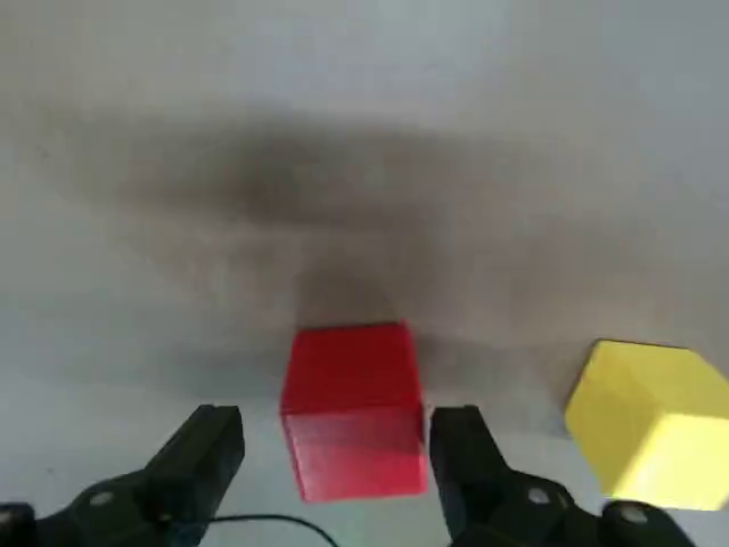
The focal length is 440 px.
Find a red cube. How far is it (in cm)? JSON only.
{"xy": [350, 401], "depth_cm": 14.3}
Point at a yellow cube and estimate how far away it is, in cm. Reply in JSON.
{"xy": [649, 405], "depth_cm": 16.2}
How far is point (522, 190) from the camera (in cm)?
16.8
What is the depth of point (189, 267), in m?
0.175
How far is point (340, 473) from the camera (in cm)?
15.2
